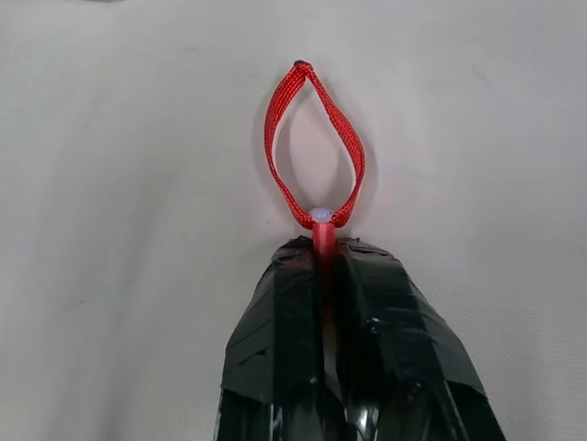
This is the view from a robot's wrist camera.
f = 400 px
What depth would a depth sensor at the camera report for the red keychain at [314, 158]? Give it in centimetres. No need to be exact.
12

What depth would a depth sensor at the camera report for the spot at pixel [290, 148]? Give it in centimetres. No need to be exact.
12

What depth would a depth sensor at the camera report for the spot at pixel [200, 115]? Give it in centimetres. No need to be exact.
13

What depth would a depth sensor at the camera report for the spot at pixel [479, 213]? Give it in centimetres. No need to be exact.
11

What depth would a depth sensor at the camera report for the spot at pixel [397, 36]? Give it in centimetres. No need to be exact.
14

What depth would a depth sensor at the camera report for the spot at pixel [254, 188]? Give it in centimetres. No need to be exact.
11

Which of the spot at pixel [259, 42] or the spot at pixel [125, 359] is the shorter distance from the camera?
spot at pixel [125, 359]

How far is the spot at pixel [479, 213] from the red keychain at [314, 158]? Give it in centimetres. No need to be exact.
5

